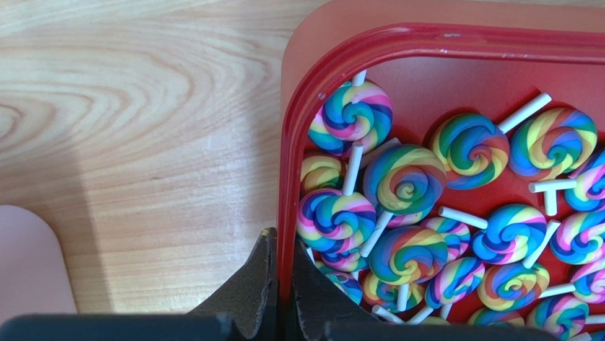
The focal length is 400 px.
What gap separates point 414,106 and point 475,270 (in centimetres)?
7.0

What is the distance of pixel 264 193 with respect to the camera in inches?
7.72

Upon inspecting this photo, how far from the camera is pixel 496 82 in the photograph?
0.13 meters

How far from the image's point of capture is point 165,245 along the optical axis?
7.95 inches

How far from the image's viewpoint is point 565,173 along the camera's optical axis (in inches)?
5.79

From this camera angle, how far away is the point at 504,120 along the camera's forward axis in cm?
13.8

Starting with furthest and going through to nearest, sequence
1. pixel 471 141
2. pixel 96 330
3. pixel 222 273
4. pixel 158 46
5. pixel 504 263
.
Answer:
1. pixel 222 273
2. pixel 158 46
3. pixel 504 263
4. pixel 471 141
5. pixel 96 330

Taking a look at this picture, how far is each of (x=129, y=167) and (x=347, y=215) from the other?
11.7 centimetres

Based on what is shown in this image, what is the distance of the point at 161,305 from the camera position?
0.21m

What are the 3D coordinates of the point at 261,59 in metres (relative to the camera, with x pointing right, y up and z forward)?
(-0.019, 0.050, 0.183)

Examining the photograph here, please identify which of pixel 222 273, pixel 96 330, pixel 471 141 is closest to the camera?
pixel 96 330

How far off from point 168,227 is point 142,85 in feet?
0.23

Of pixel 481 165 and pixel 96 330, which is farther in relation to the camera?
pixel 481 165

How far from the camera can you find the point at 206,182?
195 millimetres

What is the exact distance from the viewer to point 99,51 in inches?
7.19

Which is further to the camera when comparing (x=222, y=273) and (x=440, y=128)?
(x=222, y=273)

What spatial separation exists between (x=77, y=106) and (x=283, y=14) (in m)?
0.11

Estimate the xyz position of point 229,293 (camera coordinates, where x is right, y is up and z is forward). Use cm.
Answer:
(-1.6, -2.7, 8.5)

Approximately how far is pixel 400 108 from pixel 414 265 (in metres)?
0.06

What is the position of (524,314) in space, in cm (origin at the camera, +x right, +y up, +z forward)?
(9.6, -6.2, 17.3)

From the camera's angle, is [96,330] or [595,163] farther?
[595,163]

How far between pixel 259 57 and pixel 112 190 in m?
0.10

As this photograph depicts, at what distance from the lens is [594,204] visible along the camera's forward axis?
5.90 inches
